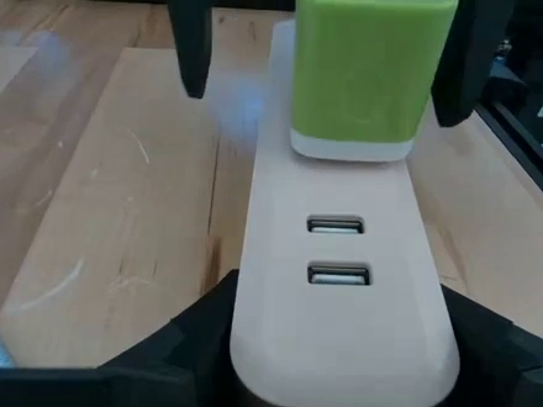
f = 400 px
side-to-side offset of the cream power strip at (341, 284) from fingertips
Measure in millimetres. right by 3
